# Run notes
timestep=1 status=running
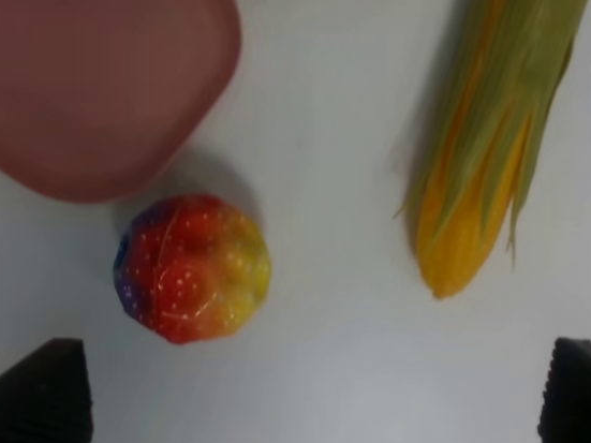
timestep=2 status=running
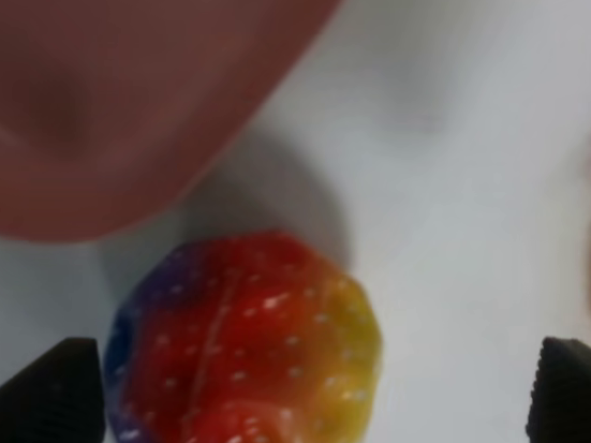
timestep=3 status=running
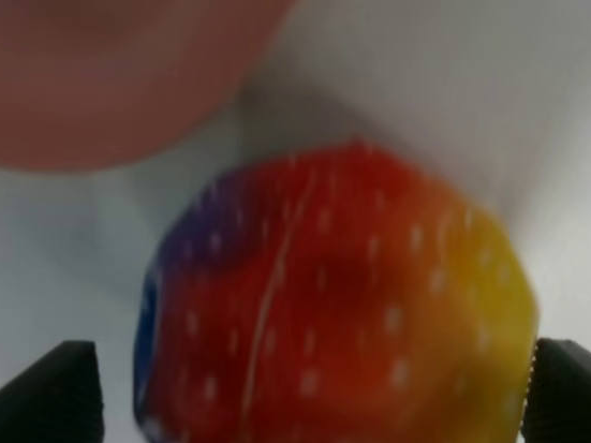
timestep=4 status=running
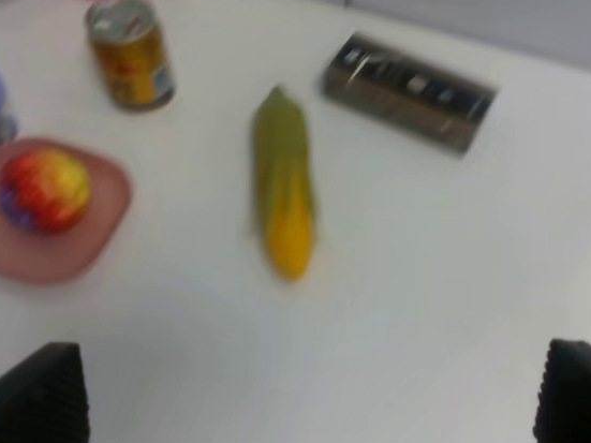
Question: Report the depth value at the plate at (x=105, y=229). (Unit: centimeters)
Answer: 52.0 centimetres

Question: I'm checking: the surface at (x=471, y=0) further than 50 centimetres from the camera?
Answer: yes

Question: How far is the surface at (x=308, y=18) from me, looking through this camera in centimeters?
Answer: 65.6 centimetres

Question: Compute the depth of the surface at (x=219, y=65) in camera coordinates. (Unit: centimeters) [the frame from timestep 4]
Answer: 61.4 centimetres

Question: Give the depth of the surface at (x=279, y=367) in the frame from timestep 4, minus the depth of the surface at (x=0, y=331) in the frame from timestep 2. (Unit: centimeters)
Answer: 27.6 centimetres

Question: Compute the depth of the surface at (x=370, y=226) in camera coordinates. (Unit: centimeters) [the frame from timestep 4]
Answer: 51.8 centimetres

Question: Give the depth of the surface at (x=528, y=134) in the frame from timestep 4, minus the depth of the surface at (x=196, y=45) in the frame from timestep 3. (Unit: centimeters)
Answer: 46.9 centimetres

